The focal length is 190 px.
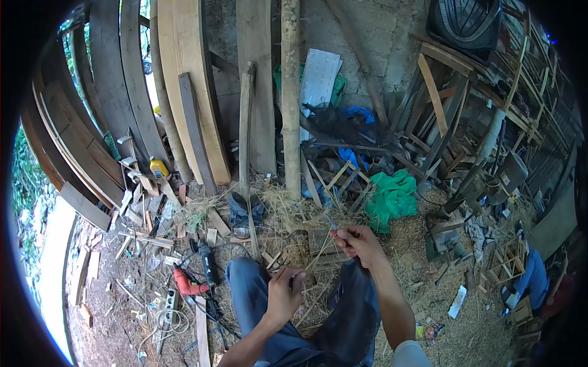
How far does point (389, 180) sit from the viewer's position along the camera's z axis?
0.939 m

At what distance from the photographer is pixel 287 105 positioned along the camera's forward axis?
2.599ft

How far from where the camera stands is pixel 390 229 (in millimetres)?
989

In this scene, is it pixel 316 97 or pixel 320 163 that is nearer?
pixel 316 97

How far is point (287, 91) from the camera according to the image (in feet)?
2.462

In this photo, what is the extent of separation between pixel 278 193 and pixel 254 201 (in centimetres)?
15.1

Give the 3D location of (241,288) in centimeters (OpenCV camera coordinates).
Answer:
(-15.4, 25.6, 42.1)

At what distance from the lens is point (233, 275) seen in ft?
1.471

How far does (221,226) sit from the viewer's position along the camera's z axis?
96.7 centimetres

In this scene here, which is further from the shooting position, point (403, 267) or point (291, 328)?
point (403, 267)

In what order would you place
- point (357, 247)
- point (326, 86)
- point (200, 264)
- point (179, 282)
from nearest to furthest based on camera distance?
point (357, 247) < point (179, 282) < point (200, 264) < point (326, 86)

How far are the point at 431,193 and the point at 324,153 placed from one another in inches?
33.77

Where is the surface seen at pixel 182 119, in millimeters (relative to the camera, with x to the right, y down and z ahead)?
(-622, -363, 799)

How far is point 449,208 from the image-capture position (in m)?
0.812

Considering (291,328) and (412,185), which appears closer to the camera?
(291,328)

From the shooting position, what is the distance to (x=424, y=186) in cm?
117.5

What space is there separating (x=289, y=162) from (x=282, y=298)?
2.387ft

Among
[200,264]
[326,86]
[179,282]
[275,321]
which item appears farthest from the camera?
[326,86]

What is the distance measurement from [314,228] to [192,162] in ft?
2.614

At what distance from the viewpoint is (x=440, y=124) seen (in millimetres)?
796

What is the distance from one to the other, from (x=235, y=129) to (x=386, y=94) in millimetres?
1212

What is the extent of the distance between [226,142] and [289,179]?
527 millimetres

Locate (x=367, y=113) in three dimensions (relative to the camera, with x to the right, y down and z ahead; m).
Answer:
(0.528, -0.599, 1.351)
